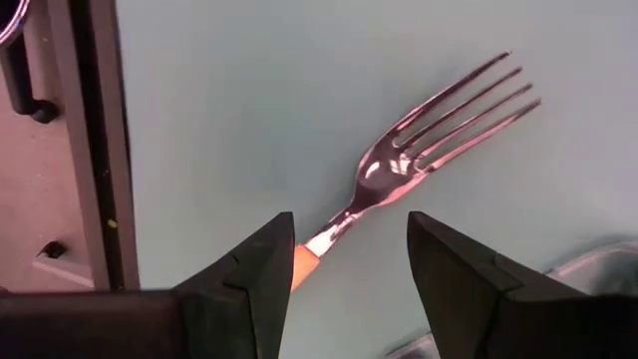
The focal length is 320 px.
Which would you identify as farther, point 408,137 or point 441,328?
point 408,137

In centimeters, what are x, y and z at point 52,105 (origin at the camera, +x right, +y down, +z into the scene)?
(-9.3, -2.6, 11.3)

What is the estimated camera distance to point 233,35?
0.10m

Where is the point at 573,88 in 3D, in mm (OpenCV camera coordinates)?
(93, -32, 116)

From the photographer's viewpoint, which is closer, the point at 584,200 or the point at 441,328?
the point at 441,328

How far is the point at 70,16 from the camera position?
10.1 centimetres

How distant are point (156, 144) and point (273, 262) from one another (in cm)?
6.9

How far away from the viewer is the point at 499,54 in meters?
0.11

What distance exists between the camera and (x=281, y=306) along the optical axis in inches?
3.56

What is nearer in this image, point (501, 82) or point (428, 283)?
point (428, 283)

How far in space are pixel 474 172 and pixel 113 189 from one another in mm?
139

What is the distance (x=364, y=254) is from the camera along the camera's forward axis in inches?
5.42

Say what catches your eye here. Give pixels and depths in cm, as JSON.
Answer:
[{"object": "orange-handled fork", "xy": [399, 165], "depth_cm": 12.3}, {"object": "green mat", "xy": [249, 100], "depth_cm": 11.3}]

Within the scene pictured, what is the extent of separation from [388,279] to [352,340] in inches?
1.49

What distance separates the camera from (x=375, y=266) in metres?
0.14

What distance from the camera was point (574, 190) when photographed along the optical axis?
13.1 cm

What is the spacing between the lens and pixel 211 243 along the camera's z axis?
132mm

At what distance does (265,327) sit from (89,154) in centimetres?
9.3
